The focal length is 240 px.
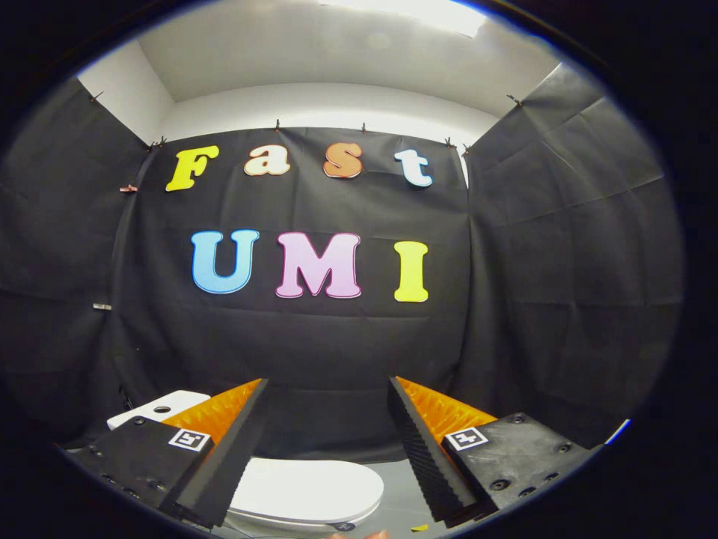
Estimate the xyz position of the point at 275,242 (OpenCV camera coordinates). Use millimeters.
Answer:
(-359, -135, 1014)

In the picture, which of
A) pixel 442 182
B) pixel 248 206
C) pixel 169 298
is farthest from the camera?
pixel 442 182

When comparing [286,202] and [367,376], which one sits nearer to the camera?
[367,376]

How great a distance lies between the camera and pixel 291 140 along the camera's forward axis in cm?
115.2

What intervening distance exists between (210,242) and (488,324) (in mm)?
1336

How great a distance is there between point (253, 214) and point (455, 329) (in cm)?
113.4

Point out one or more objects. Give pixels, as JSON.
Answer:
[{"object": "small yellow scrap", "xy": [420, 528]}]

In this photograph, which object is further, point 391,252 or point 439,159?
point 439,159

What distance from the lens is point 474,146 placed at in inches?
45.99

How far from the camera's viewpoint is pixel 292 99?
1245 millimetres

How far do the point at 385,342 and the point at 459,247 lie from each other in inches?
25.44

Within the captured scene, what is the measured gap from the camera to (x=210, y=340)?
0.848 metres

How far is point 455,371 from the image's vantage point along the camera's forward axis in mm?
1076

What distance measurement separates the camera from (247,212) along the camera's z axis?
3.349ft

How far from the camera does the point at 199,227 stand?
95.5 cm

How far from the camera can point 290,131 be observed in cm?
116.1

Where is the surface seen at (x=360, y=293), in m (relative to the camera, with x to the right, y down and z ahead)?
(0.009, 0.118, 1.033)

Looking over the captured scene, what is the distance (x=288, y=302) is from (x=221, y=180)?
2.640ft
